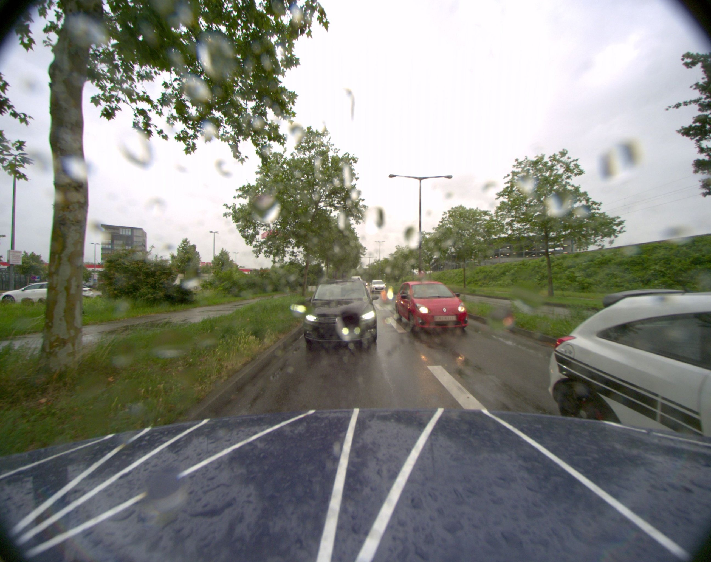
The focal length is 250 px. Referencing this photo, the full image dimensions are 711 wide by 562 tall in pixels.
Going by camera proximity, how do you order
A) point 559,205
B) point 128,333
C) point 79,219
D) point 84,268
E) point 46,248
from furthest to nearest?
point 84,268 > point 559,205 > point 128,333 > point 79,219 > point 46,248

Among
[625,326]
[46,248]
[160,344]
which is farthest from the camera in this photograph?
[160,344]

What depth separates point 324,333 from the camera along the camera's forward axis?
5.47 m

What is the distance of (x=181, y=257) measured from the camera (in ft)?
89.0

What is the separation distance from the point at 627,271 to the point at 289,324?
35.4m

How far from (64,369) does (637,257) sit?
40916 millimetres

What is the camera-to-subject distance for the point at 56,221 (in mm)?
3020

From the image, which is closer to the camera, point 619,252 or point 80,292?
point 80,292

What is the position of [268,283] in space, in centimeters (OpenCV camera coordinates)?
(-1066, -4, 3000)

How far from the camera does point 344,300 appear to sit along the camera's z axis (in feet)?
28.8

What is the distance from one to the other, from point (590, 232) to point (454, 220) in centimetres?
1647

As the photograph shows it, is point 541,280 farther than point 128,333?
Yes

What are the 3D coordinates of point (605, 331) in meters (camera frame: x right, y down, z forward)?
(2.17, 0.42, 2.18)

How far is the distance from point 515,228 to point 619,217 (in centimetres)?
612

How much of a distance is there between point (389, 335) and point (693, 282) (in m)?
28.8

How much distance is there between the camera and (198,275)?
97.6ft

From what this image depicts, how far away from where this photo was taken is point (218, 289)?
20.4 meters

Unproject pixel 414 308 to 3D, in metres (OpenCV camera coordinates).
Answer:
(1.74, 0.74, 7.49)

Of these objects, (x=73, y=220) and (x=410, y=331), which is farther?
(x=410, y=331)

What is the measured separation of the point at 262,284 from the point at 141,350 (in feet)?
76.9

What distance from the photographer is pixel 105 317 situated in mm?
10712

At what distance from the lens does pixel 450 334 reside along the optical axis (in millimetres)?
7365

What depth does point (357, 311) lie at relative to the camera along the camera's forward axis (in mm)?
5960
